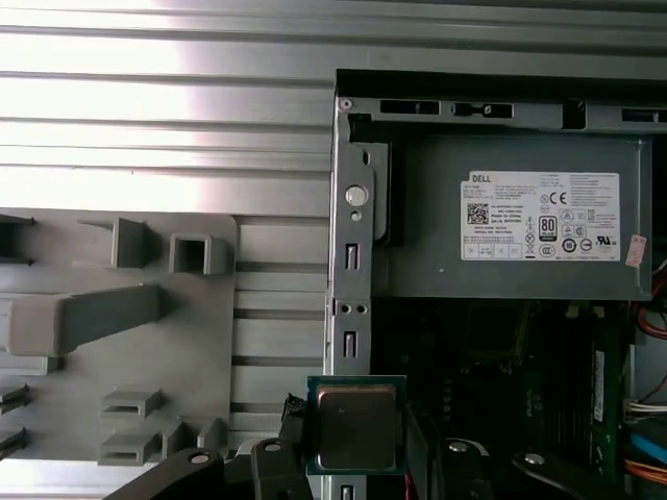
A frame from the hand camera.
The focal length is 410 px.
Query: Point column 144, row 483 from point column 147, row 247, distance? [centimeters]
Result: ~28.2 centimeters
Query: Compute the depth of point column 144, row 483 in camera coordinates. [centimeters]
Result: ~9.0 centimeters
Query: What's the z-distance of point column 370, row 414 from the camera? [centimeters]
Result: ~15.0 centimeters
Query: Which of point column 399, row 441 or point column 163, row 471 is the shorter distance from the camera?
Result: Point column 163, row 471
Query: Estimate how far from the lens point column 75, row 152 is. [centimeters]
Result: ~34.9 centimeters
